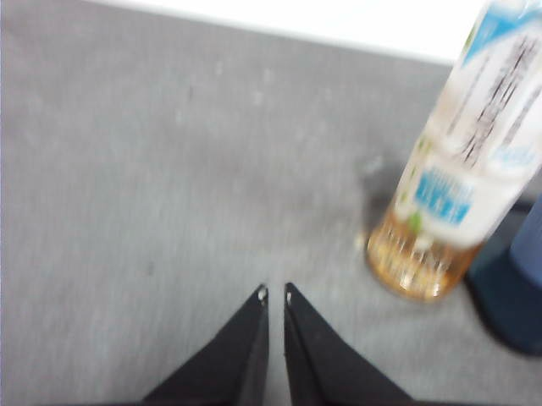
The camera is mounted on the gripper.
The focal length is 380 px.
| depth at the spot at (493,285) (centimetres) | 28.2 |
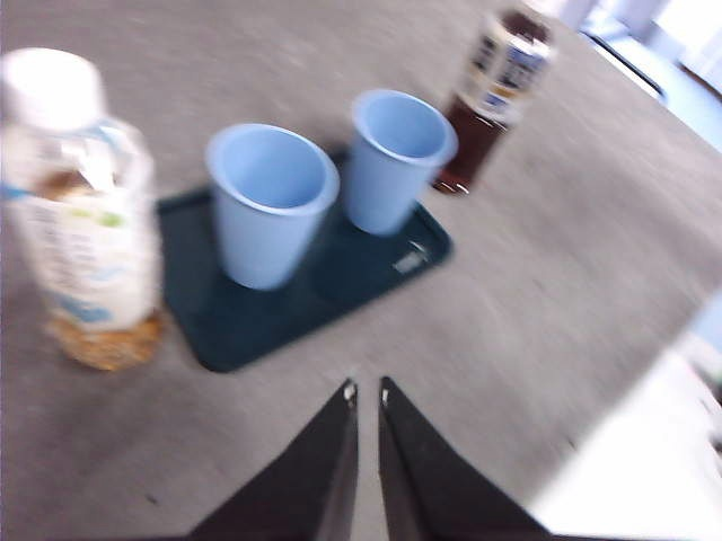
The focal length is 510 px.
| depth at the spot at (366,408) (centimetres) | 39.0 |
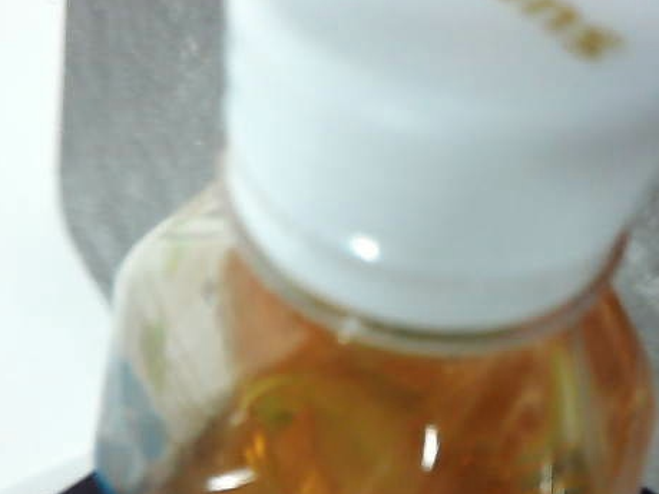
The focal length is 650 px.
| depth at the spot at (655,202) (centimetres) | 21.8 |
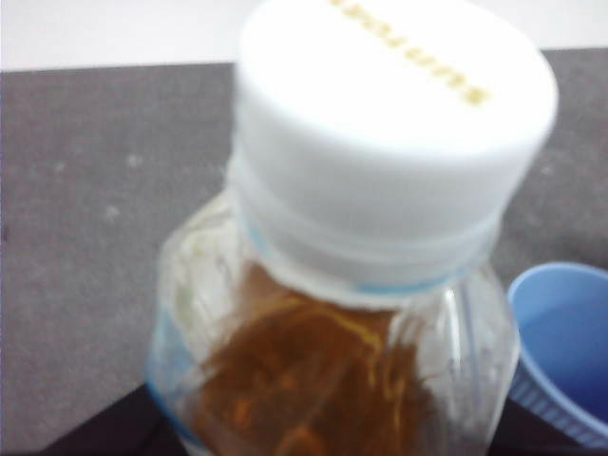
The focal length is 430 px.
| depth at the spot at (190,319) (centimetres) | 25.1 |
